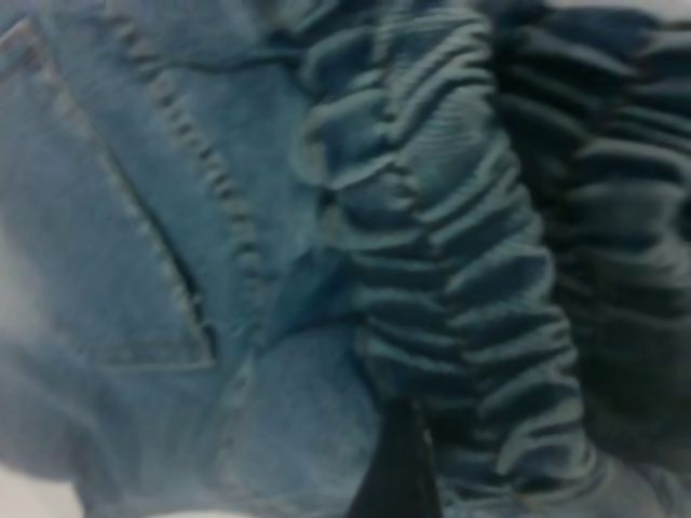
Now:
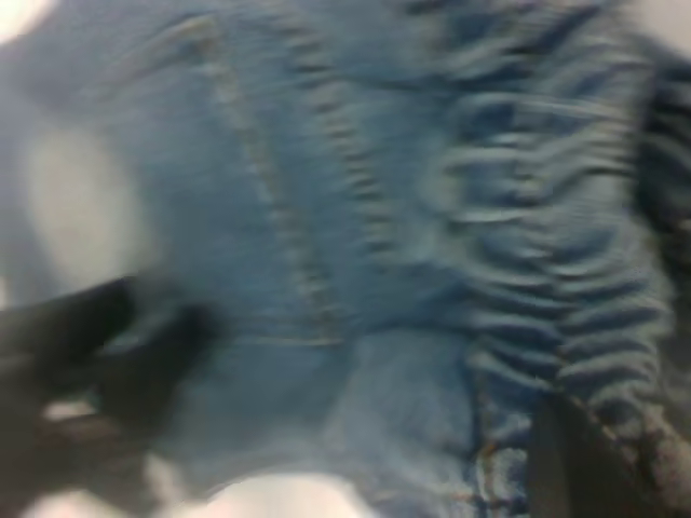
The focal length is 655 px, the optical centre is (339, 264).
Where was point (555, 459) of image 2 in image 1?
on the gripper
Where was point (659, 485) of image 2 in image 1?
on the gripper
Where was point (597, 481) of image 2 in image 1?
on the gripper
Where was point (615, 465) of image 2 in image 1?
on the gripper
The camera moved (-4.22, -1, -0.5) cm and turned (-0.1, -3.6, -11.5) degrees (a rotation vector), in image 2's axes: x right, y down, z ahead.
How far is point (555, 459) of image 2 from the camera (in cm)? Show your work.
In image 1: it moves with the camera, so can't triangulate
Estimated depth ≈ 10.0 cm
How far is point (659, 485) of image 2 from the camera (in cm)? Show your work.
In image 1: it moves with the camera, so can't triangulate
Estimated depth ≈ 10.9 cm
